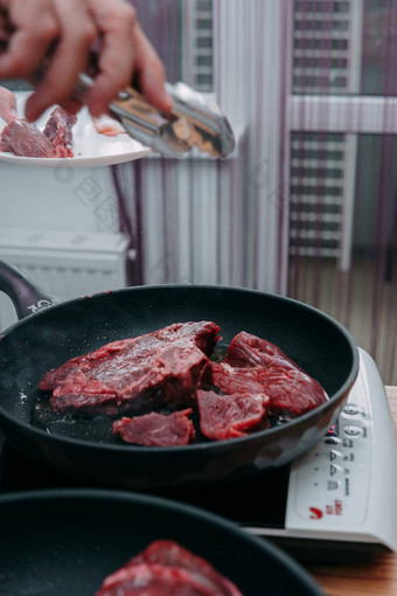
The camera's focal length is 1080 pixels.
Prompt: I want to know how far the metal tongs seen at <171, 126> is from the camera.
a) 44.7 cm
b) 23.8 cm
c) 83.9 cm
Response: c

